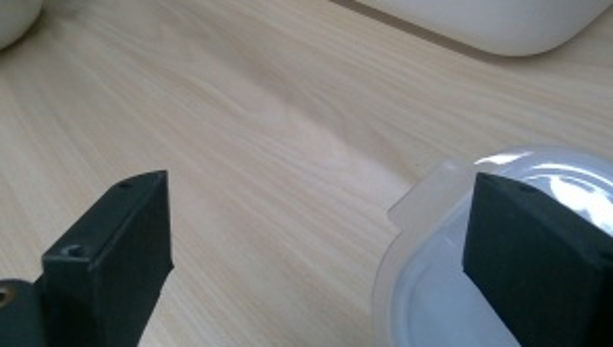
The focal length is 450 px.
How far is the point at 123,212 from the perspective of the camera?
7.8 centimetres

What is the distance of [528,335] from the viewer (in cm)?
8.1

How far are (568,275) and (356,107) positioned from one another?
16.8cm

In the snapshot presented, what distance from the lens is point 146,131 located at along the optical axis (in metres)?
0.248

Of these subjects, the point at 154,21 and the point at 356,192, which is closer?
the point at 356,192

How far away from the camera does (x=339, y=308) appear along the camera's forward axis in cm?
16.9

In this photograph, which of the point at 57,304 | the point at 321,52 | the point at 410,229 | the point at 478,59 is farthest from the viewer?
the point at 321,52

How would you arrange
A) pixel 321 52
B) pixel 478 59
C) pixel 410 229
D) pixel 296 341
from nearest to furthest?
1. pixel 410 229
2. pixel 296 341
3. pixel 478 59
4. pixel 321 52

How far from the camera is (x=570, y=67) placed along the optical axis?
0.224m

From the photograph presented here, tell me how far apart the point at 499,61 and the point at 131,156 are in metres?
0.198

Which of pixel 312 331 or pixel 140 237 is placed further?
pixel 312 331

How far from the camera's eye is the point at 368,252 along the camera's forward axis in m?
0.181

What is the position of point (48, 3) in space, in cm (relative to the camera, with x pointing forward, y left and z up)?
(37.6, 22.6, 15.0)

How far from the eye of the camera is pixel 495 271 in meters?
0.091

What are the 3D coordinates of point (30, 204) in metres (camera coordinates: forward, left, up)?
(0.228, 0.146, -0.017)

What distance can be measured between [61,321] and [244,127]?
0.178m

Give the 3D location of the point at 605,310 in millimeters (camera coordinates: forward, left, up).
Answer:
(68, -43, -20)

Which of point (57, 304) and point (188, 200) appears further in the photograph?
point (188, 200)

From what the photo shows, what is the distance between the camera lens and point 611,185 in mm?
130

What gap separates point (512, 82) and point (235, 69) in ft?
0.491

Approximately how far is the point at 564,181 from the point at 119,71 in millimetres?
261

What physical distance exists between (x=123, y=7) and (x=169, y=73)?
4.40 inches

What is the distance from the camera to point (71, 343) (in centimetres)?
6.6
